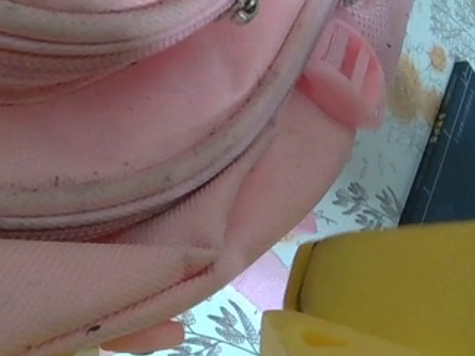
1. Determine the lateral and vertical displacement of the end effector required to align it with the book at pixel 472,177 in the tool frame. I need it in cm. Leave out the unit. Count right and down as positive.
20.9, 13.2
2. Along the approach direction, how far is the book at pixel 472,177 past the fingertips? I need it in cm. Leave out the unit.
27.3
